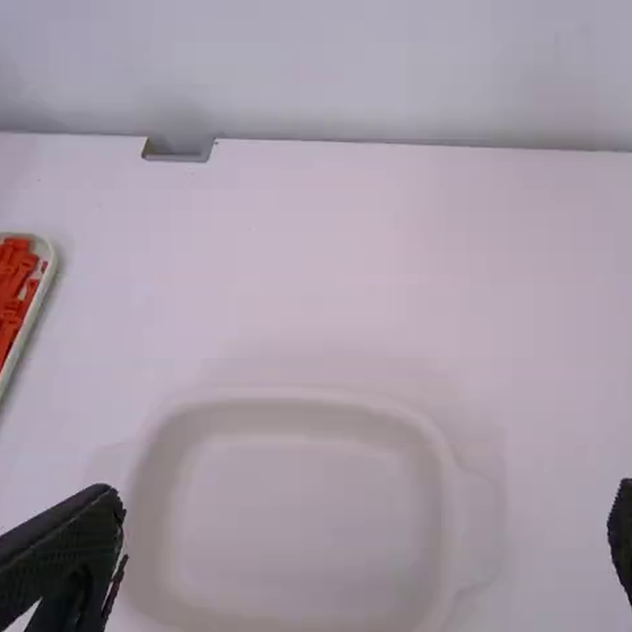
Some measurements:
To grasp the empty dish at [306, 506], the jaws have to slide left.
The gripper's remaining advance to be level with the empty dish at [306, 506] is 7 in.
